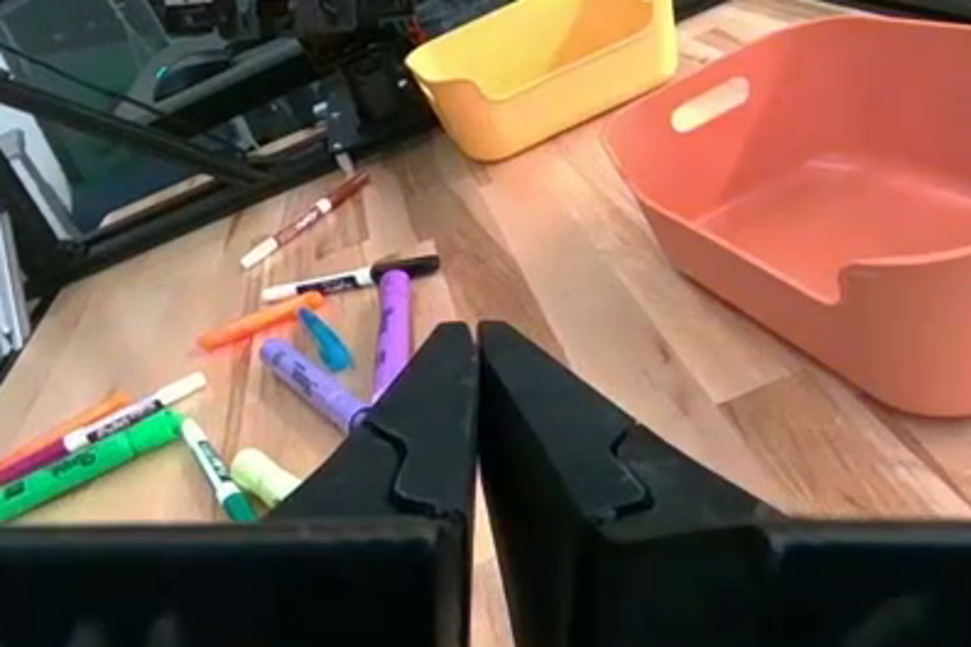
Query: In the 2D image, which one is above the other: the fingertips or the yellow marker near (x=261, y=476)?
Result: The fingertips appear above the yellow marker near (x=261, y=476) in the 2D image.
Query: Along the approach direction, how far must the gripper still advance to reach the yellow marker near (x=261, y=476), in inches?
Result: The fingertips would come level with the yellow marker near (x=261, y=476) after a forward move of 8.0 in.
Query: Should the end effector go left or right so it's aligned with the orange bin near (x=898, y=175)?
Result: To center on the orange bin near (x=898, y=175), the arm must translate right.
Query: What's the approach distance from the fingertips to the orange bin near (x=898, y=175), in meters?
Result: The axial distance from the jaws to the orange bin near (x=898, y=175) is 0.273 m.
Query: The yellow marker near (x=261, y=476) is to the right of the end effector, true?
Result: Nope.
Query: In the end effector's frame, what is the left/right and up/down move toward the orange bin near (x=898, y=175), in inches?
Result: To center the orange bin near (x=898, y=175) on the tool axis, the gripper moves 9.0 in to the right and 2.4 in down.
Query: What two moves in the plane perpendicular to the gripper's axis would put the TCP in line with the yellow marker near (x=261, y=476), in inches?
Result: In the gripper's own frame, pointing the fingers straight at the yellow marker near (x=261, y=476) calls for a shift of 3.0 in to the left and 7.2 in down.
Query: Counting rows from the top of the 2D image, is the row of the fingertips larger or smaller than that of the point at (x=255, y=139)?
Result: The row number is larger for the fingertips.
